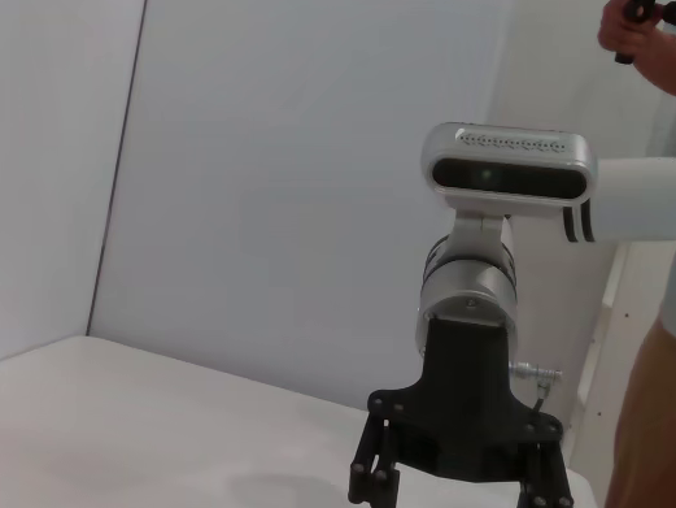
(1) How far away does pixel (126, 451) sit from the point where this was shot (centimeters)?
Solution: 64.1 cm
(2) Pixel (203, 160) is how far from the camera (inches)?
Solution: 35.1 in
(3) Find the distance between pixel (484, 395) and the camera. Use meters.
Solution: 0.408 m
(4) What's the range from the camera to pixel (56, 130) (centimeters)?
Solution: 77.1 cm
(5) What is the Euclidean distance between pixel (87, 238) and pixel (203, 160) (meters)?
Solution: 0.154 m
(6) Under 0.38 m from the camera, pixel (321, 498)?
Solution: No
